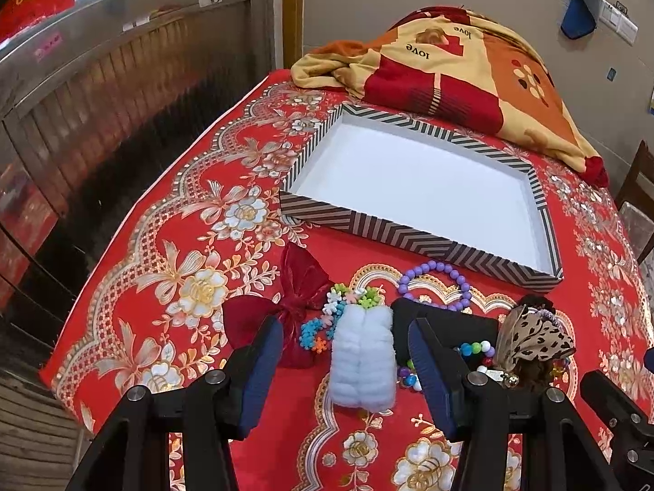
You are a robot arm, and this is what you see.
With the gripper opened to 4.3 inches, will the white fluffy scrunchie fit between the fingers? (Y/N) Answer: Y
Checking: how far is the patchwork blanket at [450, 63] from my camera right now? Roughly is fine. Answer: 18 inches
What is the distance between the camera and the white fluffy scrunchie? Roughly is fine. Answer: 7 inches
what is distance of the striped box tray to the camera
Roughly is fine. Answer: 13 inches
